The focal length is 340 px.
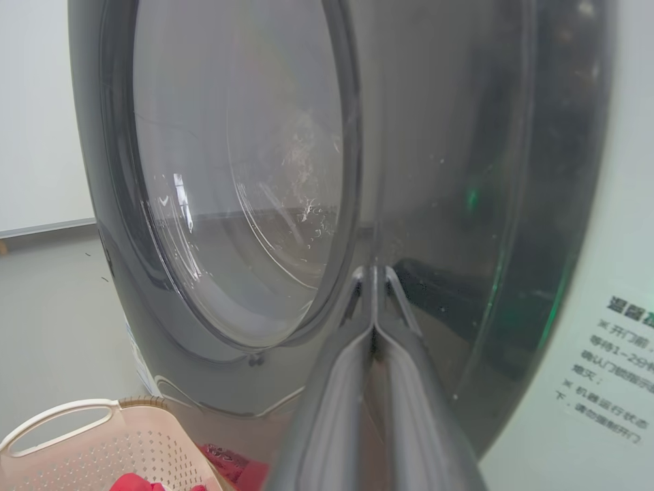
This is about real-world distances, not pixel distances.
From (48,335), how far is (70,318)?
0.212 feet

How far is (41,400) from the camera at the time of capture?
0.574 metres

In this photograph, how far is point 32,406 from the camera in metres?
0.560

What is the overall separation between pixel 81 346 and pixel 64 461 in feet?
1.358

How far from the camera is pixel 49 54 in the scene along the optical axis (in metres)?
0.896

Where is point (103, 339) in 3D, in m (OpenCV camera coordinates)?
(-0.481, 0.203, 0.753)

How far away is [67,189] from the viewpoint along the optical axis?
97.7 cm

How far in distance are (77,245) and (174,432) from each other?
85.7 cm

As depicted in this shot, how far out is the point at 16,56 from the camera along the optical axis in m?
0.850

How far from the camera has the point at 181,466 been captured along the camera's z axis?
0.371 m

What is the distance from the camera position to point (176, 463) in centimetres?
37.7

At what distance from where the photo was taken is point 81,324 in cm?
79.0

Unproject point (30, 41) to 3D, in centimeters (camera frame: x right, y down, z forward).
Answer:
(-69.9, -48.2, 86.3)

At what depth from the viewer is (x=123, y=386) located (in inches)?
24.50

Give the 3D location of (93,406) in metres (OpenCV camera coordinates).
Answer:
(-0.261, 0.181, 0.384)

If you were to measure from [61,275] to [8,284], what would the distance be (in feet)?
0.366

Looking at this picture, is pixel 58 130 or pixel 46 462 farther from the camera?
pixel 58 130

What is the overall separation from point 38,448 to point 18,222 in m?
0.780

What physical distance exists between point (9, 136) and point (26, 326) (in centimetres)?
46.4
